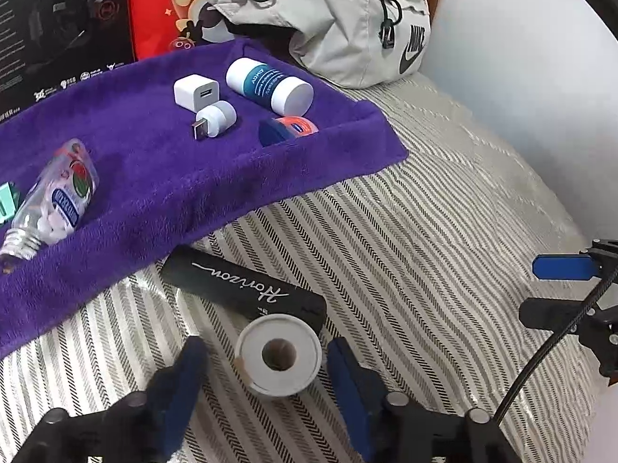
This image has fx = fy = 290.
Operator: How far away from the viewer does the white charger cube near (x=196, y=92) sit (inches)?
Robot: Around 7.6 inches
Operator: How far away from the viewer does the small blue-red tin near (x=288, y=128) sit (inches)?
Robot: Around 6.9 inches
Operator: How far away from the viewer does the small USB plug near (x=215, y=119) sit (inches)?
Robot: Around 7.1 inches
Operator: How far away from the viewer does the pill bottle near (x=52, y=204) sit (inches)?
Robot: Around 4.5 inches
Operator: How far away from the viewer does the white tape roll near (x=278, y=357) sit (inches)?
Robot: Around 4.0 inches
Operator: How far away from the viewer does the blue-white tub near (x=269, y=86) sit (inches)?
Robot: Around 7.7 inches
